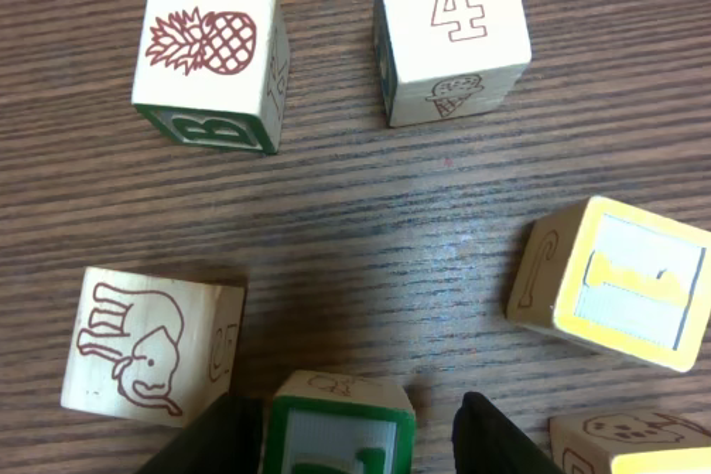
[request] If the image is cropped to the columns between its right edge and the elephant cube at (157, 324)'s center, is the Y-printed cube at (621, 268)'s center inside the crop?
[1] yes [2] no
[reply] [1]
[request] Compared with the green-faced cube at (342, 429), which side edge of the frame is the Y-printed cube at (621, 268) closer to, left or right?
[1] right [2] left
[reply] [1]
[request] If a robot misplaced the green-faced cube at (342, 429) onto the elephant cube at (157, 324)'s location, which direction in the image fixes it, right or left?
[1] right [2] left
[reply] [1]
